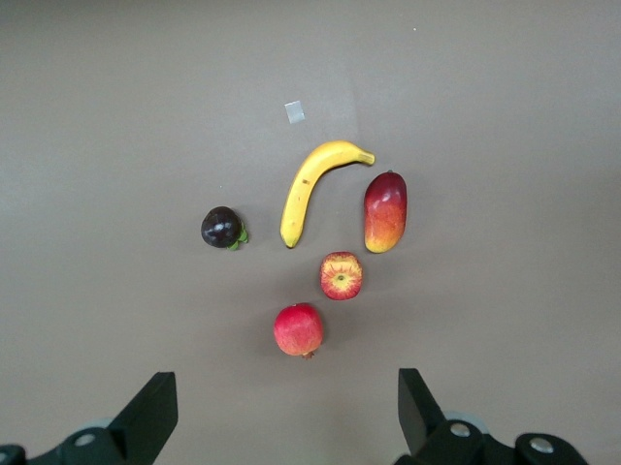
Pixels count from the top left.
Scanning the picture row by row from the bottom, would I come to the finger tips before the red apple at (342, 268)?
yes
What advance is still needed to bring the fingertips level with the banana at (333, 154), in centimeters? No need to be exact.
40 cm
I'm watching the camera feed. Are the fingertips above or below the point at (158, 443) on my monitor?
above
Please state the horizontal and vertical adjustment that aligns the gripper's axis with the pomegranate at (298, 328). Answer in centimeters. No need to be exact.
left: 1 cm / down: 11 cm
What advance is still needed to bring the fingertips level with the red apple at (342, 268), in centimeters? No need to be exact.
39 cm
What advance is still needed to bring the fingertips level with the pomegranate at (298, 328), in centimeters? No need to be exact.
38 cm
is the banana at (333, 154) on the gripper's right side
yes
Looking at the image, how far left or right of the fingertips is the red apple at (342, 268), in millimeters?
right: 52 mm
